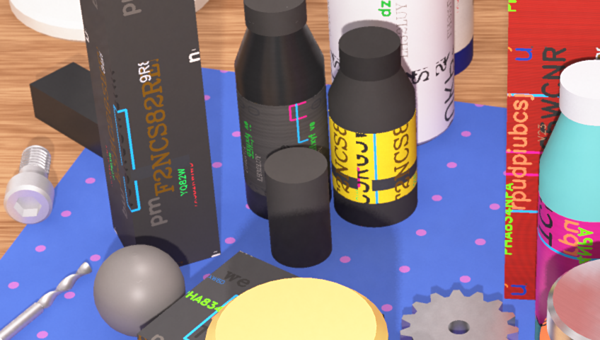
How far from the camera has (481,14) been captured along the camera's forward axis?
3.395 ft

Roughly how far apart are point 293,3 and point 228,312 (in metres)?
0.232

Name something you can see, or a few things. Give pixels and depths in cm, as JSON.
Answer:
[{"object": "bottle", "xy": [279, 91], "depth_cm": 82.8}]

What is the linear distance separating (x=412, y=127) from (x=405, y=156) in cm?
1.5

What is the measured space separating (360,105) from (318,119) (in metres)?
0.029

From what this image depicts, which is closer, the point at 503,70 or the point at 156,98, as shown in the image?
the point at 156,98

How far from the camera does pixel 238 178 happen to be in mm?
908

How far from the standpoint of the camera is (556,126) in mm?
722

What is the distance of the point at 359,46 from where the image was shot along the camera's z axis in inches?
32.51

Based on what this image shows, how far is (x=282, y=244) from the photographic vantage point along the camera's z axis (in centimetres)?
83.7

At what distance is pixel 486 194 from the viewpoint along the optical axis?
2.898ft

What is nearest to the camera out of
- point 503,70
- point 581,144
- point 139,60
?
point 581,144

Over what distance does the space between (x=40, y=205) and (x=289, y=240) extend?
13.7 cm

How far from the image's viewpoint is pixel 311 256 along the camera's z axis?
0.839 meters

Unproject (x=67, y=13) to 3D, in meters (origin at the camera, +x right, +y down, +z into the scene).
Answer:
(-0.140, -0.094, 1.036)

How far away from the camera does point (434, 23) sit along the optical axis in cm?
88.1

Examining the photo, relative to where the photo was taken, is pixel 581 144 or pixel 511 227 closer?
pixel 581 144

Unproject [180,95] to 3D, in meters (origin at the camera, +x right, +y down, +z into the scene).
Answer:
(-0.055, -0.034, 0.795)
